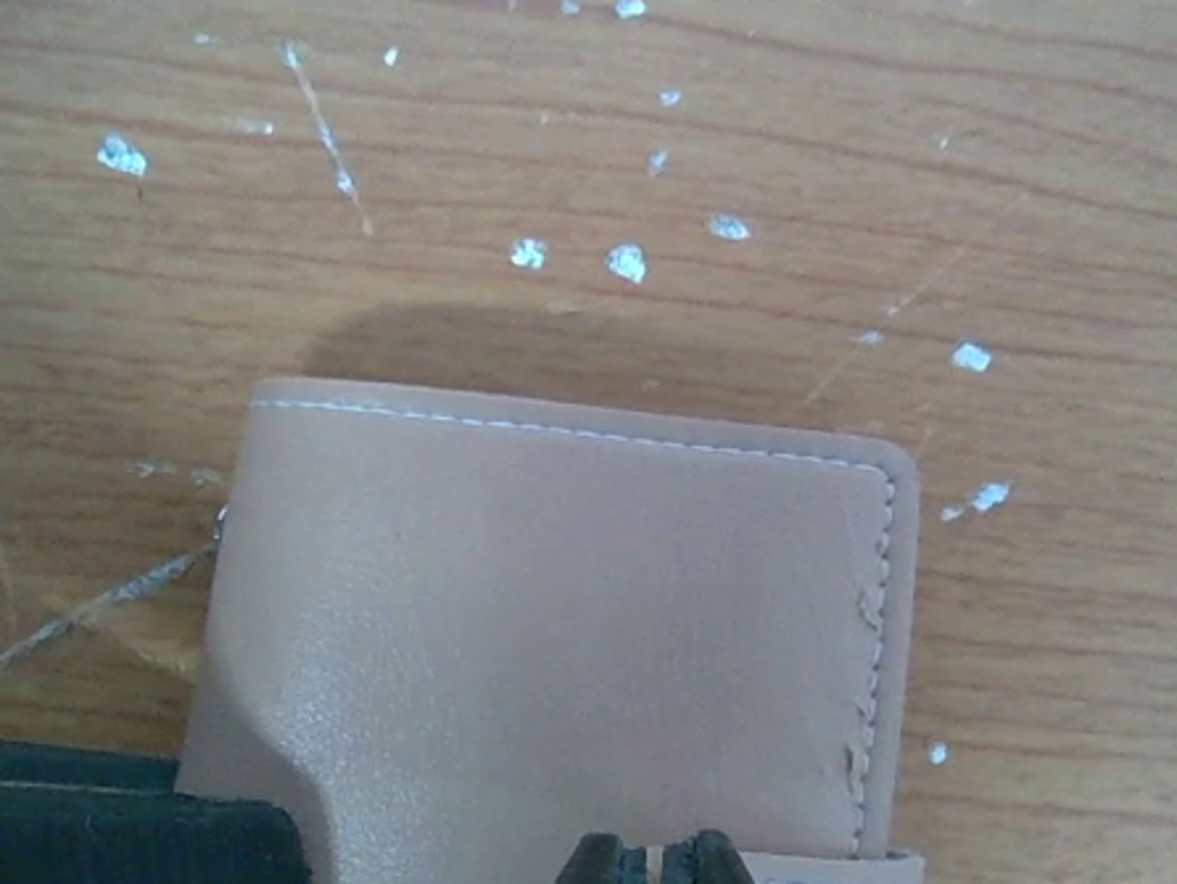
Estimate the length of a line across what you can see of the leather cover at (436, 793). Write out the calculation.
Actual size ≈ 7.5 cm
Endpoints: (184, 764), (884, 845)
Size in the image = √((884 − 184)² + (845 − 764)²) = 705 px
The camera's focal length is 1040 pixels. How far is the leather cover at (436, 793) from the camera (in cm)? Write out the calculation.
Depth = focal length × actual size ÷ size in the image = 1040 × 7.5 ÷ 705 = 11.1 cm
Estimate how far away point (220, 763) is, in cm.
10.7
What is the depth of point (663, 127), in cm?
13.1
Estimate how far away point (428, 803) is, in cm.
10.7
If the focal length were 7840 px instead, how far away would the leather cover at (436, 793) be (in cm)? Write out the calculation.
Depth = focal length × actual size ÷ size in the image = 7840 × 7.5 ÷ 705 = 83.4 cm
